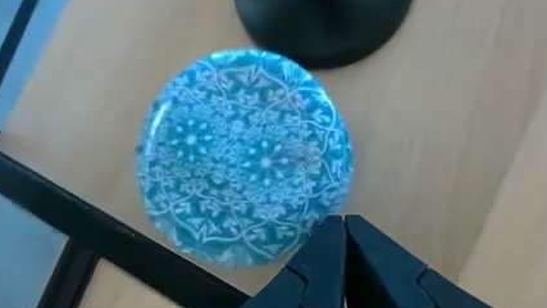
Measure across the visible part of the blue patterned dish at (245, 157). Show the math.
Real size ~ 6.0 cm
Edge pixels: (159, 231), (321, 86)
Apparent size = sqrt((321 - 159)**2 + (231 - 86)**2) = 217 px
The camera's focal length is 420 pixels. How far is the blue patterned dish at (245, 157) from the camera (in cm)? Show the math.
Depth = focal length * real size / apparent size = 420 * 6.0 / 217 = 11.6 cm
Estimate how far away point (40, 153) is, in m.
0.174
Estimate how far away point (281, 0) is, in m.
0.144
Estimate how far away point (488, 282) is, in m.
0.263
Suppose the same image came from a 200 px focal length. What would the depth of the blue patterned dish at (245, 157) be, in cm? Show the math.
Depth = focal length * real size / apparent size = 200 * 6.0 / 217 = 5.5 cm
